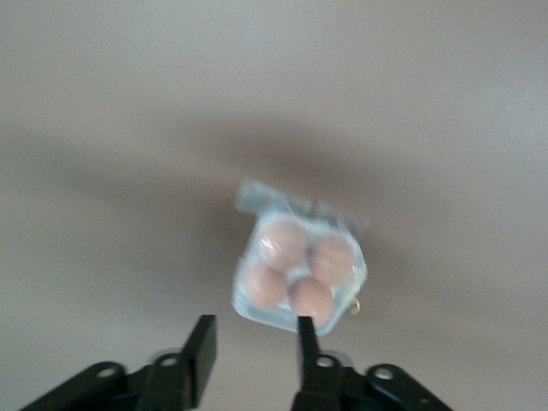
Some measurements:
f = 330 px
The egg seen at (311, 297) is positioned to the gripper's right.
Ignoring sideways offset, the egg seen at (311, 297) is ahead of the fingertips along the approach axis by 5.4 inches.
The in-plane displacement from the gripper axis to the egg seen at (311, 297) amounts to 1.6 inches to the right and 1.2 inches down.
